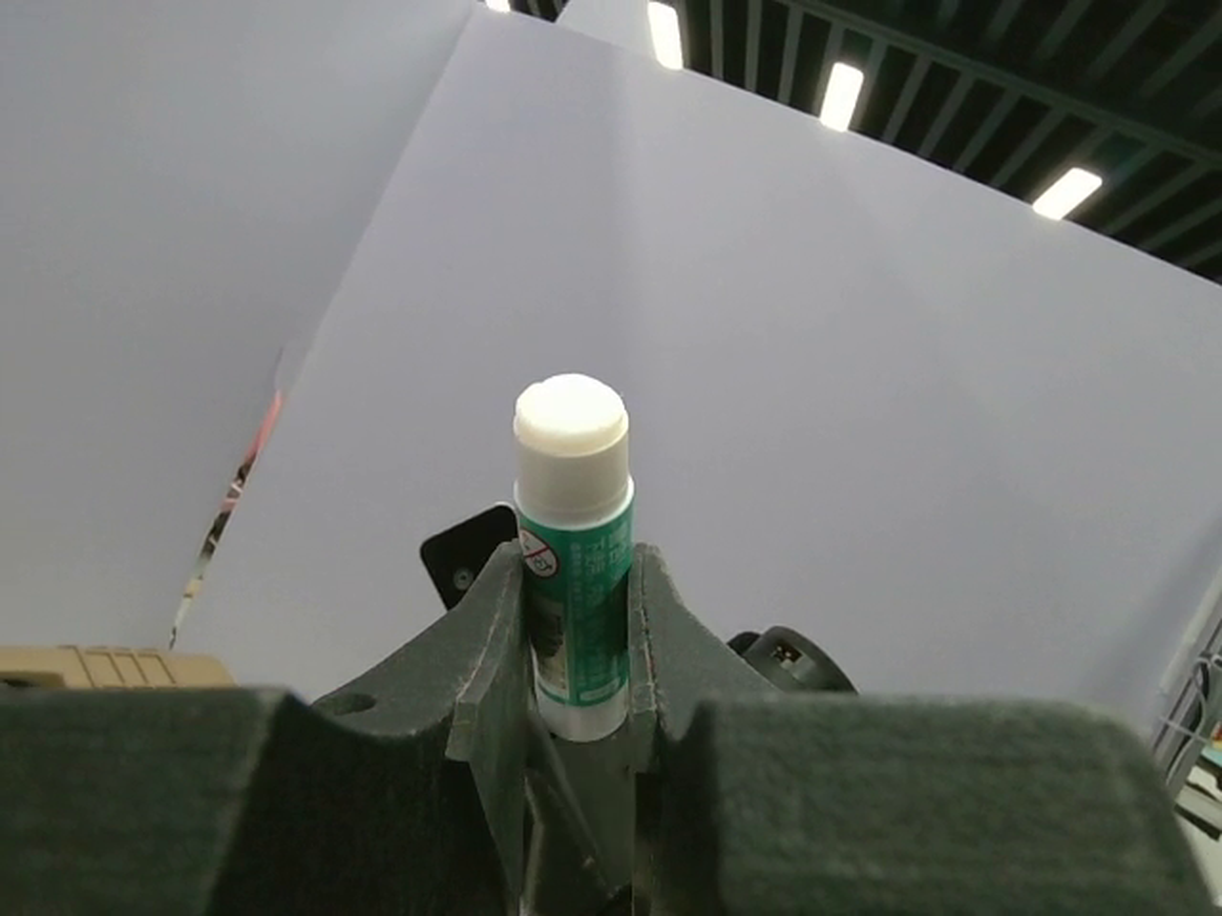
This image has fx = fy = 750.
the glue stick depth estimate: 11.9 centimeters.
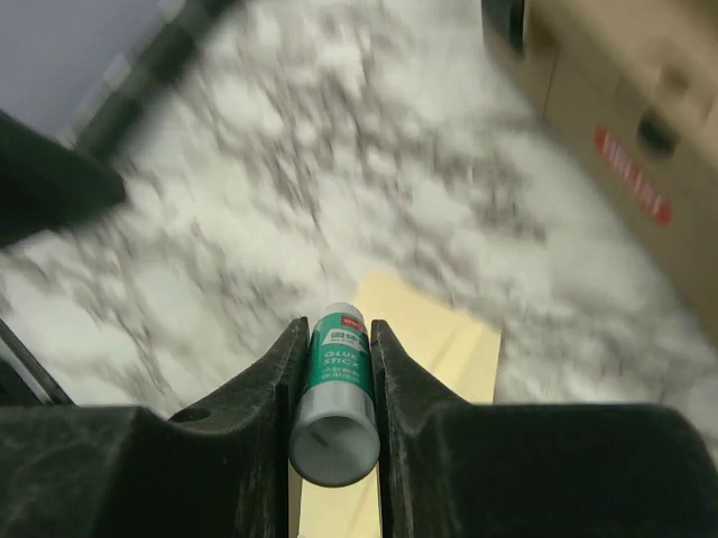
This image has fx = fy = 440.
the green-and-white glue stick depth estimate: 10.4 centimeters.
